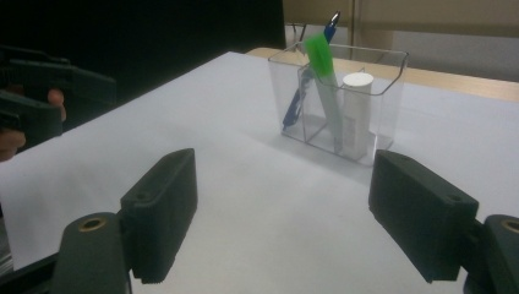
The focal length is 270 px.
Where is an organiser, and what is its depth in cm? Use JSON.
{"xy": [338, 113], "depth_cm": 26.2}
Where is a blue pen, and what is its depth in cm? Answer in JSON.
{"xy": [290, 119], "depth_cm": 32.1}
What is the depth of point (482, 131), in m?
0.290
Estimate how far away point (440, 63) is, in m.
1.808
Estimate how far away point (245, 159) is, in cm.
32.4
